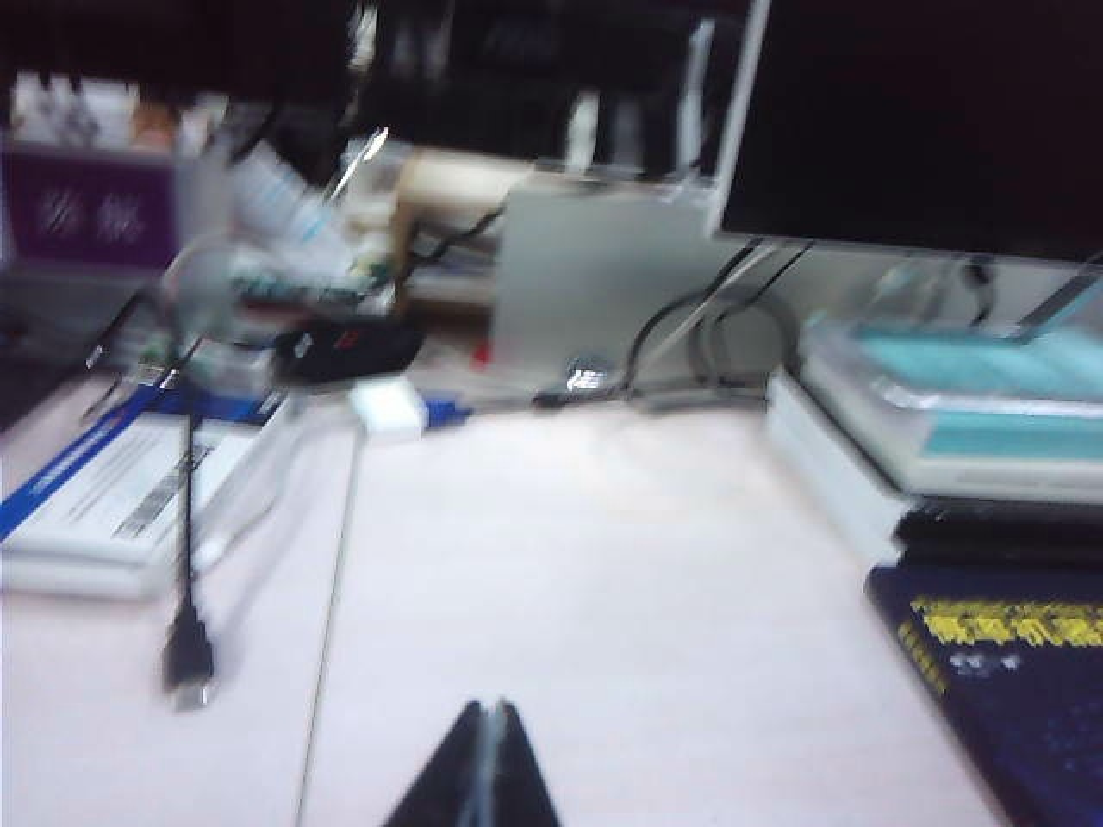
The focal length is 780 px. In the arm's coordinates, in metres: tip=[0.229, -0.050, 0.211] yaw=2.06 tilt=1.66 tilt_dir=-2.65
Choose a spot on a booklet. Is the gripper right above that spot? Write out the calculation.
Booklet: pixel (123, 500)
Spot straight below the gripper: below the picture
Gap right in the picture ≈ -0.220 m
Gap up in the picture ≈ 0.301 m
Picture right, in the arm's axes = (cos(yaw), sin(yaw)) = (cos(2.06), sin(2.06)) = (-0.470, 0.883)
Picture up, in the arm's axes = (-sin(yaw), cos(yaw)) = (-0.883, -0.470)
Move = gap right × picture right + gap up × picture up = -0.220 × (-0.470, 0.883) + 0.301 × (-0.883, -0.470) = (-0.162, -0.336) m
New position = tip + move = (0.229, -0.050) + (-0.162, -0.336) = (0.067, -0.386) m
Length of the move = √((-0.162)² + (-0.336)²) = 0.373 m
Lined up (within 0.02 m)? 0.373 ≥ 0.02, so no
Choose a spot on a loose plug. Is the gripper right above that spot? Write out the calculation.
Loose plug: pixel (185, 664)
Spot straight below the gripper: below the picture
Gap right in the picture ≈ -0.144 m
Gap up in the picture ≈ 0.199 m
Picture right, in the arm's axes = (cos(yaw), sin(yaw)) = (cos(2.06), sin(2.06)) = (-0.470, 0.883)
Picture up, in the arm's axes = (-sin(yaw), cos(yaw)) = (-0.883, -0.470)
Move = gap right × picture right + gap up × picture up = -0.144 × (-0.470, 0.883) + 0.199 × (-0.883, -0.470) = (-0.108, -0.221) m
New position = tip + move = (0.229, -0.050) + (-0.108, -0.221) = (0.121, -0.271) m
Length of the move = √((-0.108)² + (-0.221)²) = 0.246 m
Lined up (within 0.02 m)? 0.246 ≥ 0.02, so no
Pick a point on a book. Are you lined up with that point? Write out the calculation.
Book: pixel (1019, 690)
Spot straight below the gripper: below the picture
Gap right in the picture ≈ 0.244 m
Gap up in the picture ≈ 0.224 m
Picture right, in the arm's axes = (cos(yaw), sin(yaw)) = (cos(2.06), sin(2.06)) = (-0.470, 0.883)
Picture up, in the arm's axes = (-sin(yaw), cos(yaw)) = (-0.883, -0.470)
Move = gap right × picture right + gap up × picture up = 0.244 × (-0.470, 0.883) + 0.224 × (-0.883, -0.470) = (-0.312, 0.110) m
New position = tip + move = (0.229, -0.050) + (-0.312, 0.110) = (-0.083, 0.060) m
Length of the move = √((-0.312)² + 0.110²) = 0.331 m
Lined up (within 0.02 m)? 0.331 ≥ 0.02, so no
